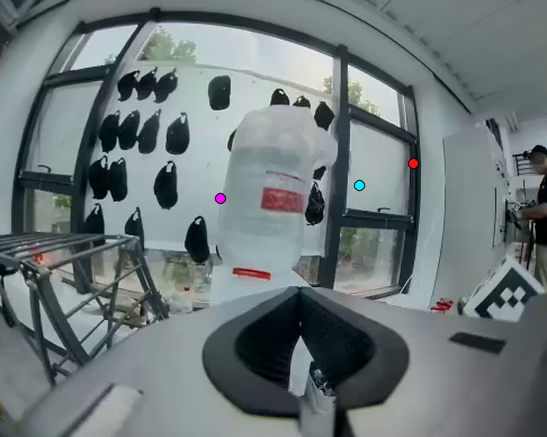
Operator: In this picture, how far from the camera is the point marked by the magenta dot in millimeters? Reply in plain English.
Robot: 973 millimetres or so.
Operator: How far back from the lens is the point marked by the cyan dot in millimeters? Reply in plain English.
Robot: Roughly 1106 millimetres.
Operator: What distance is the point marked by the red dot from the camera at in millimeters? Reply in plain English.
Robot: 1156 millimetres from the camera.
